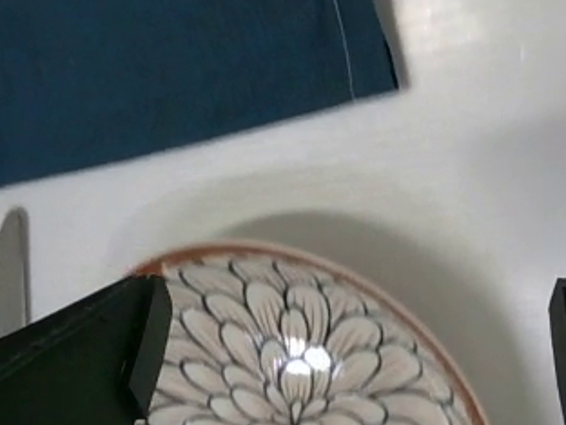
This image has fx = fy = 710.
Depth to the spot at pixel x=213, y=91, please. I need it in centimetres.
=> 31.2 cm.
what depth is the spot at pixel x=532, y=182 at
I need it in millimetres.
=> 266 mm.
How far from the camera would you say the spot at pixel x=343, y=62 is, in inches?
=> 11.1 in.
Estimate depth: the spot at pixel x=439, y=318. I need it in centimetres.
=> 30.0 cm.
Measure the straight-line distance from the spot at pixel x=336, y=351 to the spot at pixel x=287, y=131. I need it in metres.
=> 0.100 m.
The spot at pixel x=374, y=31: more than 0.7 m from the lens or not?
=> No.
